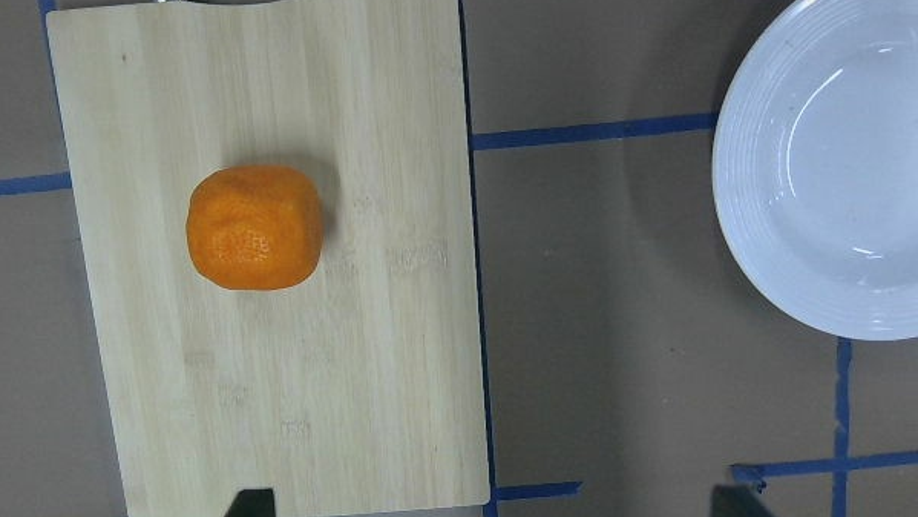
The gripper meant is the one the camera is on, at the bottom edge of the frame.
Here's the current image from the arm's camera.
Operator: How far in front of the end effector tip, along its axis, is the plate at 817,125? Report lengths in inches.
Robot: Roughly 11.1 in.
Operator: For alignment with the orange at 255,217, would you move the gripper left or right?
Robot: Left, judging by the image.
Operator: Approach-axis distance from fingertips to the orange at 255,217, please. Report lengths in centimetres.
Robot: Estimated 22.2 cm.
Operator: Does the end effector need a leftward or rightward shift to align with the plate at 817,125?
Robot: Right.
